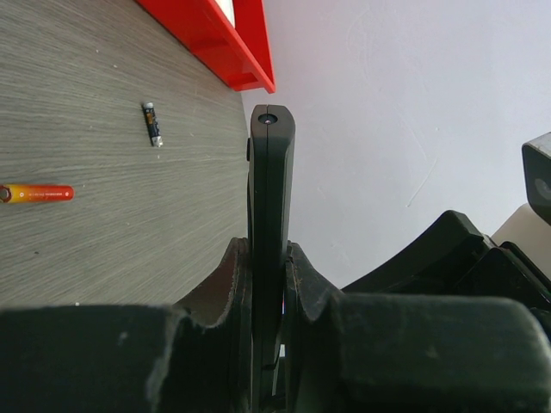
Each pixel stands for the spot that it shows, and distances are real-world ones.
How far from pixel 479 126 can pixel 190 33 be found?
22.33 inches

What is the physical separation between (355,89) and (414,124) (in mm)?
138

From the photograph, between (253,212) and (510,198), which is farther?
(510,198)

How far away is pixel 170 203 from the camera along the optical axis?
35.6 centimetres

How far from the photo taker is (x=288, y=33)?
2.271 feet

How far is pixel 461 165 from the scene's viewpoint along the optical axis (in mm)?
675

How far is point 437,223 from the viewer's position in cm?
17.3

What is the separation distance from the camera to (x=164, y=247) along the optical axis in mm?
333

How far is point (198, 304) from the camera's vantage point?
3.11 inches

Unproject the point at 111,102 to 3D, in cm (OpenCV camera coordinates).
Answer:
(-13.9, -8.9, 28.3)

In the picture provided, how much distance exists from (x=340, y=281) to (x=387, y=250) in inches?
4.85

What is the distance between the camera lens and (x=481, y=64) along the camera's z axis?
2.110ft

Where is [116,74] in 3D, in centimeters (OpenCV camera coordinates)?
(-14.1, -11.8, 29.5)

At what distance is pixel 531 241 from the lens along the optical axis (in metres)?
0.153

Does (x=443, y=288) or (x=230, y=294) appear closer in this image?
(x=230, y=294)

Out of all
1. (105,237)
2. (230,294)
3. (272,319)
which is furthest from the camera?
(105,237)

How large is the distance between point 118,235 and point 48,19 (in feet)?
0.523

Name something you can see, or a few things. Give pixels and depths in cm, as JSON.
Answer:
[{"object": "small dark cylinder", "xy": [152, 123], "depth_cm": 33.0}, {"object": "remote control", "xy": [271, 189], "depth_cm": 9.6}]
